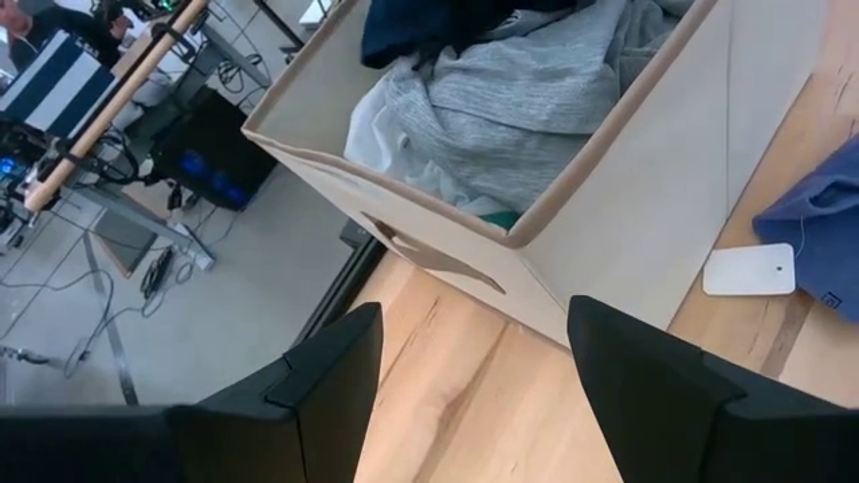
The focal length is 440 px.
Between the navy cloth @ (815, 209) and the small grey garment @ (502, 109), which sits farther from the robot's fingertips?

navy cloth

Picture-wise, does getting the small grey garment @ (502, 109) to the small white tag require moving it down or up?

down

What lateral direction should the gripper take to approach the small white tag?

right

